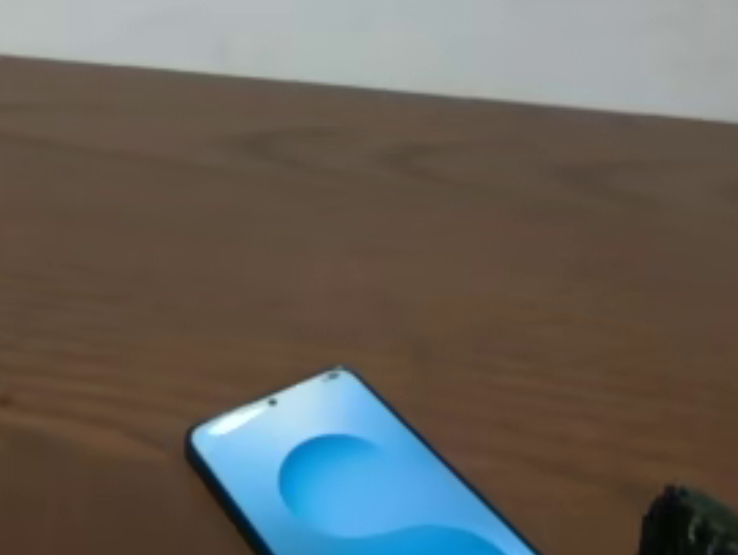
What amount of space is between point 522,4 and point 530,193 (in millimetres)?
147

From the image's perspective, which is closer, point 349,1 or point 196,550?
point 196,550

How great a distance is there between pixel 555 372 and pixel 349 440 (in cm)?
10.6

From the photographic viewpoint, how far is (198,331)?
377mm

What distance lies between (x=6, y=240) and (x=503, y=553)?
0.266 m

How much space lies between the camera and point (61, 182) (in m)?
0.462

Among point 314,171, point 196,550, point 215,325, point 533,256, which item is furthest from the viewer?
point 314,171

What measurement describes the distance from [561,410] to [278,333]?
0.393ft

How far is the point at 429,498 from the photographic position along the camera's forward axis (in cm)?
30.8

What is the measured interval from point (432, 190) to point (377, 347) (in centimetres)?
14.5

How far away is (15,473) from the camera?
0.302 m

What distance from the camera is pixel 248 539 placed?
0.292 meters

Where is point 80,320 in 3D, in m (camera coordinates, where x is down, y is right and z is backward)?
(0.018, -0.123, -0.372)

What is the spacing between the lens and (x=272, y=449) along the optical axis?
0.318m

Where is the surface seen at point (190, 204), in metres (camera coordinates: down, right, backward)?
(-0.038, -0.094, -0.460)

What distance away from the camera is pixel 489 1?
0.579m

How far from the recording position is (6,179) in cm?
45.5

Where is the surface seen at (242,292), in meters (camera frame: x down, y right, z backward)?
(0.006, -0.058, -0.403)

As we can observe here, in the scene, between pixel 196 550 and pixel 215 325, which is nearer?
pixel 196 550

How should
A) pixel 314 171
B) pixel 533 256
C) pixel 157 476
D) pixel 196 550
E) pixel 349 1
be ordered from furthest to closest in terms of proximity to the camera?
pixel 349 1, pixel 314 171, pixel 533 256, pixel 157 476, pixel 196 550

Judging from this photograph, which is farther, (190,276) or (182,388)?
(190,276)

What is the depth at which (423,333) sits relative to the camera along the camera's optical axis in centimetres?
39.6

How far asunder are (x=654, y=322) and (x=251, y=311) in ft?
0.611
